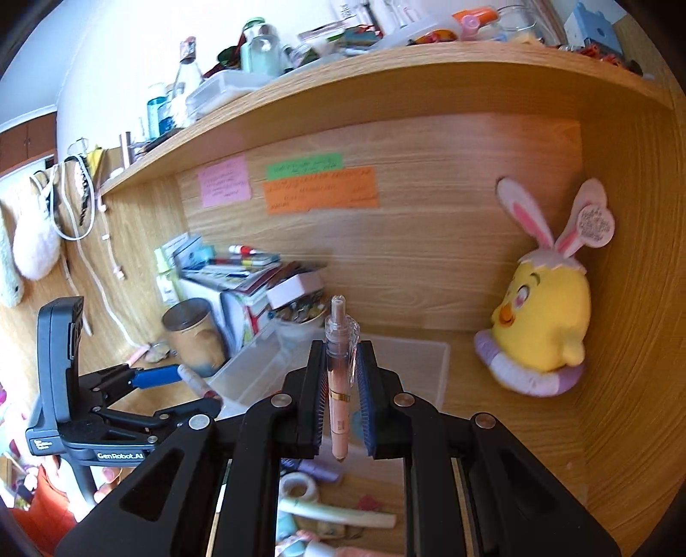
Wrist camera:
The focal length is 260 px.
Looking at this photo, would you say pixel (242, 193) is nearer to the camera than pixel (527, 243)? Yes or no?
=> no
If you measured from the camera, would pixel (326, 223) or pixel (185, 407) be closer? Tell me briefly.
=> pixel (185, 407)
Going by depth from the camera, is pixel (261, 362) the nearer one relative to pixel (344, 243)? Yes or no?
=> yes
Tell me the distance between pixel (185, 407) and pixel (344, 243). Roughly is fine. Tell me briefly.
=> Roughly 14 inches.
